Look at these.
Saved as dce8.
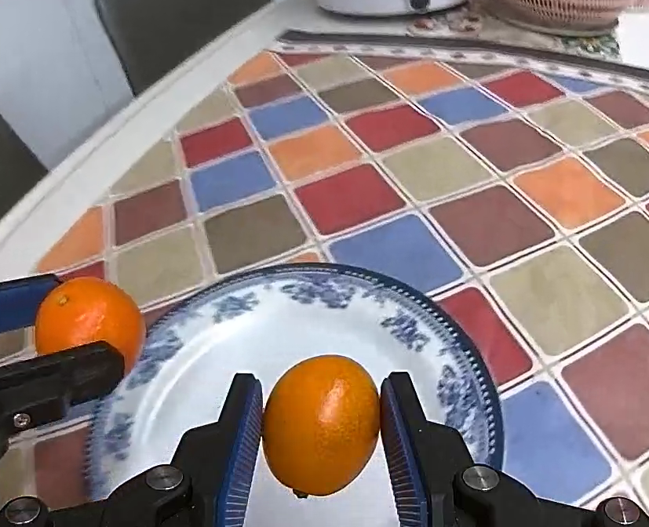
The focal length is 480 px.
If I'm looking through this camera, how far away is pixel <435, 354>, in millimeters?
Looks like 248mm.
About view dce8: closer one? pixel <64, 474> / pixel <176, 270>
The closer one is pixel <64, 474>.
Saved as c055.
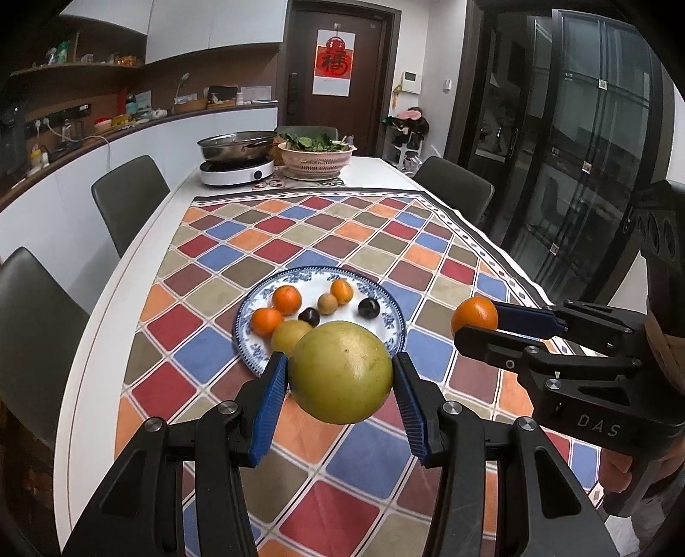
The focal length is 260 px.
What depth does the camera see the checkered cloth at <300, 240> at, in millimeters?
It's roughly 502mm from the lens.
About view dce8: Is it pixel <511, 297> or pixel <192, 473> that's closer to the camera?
The closer one is pixel <192, 473>.
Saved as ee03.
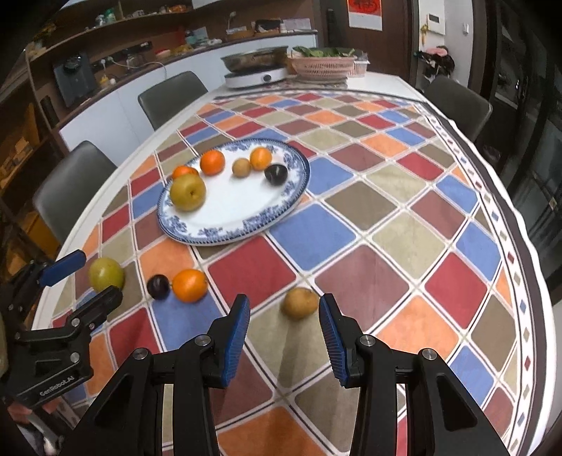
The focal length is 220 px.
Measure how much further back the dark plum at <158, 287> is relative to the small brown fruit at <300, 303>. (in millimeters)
By about 24mm.
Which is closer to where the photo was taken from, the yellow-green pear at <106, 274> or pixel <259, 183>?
The yellow-green pear at <106, 274> is nearer the lens.
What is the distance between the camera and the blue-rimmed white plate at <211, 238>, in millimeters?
Approximately 221mm.
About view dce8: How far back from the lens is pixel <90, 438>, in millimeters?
The depth is 237mm.
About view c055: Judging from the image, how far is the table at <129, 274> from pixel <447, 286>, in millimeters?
About 589mm, straight-line.
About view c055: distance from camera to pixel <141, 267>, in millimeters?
Pixel <141, 267> sits about 399mm away.
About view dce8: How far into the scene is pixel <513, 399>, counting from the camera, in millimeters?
Close to 233mm.
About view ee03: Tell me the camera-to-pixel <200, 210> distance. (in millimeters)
That's 264mm.
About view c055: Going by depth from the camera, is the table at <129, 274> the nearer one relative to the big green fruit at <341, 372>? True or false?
false
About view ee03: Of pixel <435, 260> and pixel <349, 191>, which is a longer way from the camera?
Pixel <349, 191> is farther.
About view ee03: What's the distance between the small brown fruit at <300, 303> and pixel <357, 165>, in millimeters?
That's roughly 225mm.
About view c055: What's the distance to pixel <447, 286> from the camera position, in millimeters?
Depth: 433mm.
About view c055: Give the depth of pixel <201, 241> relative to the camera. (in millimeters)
Somewhere near 479mm.
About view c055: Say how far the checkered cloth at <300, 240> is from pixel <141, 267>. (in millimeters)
Estimated: 323mm.
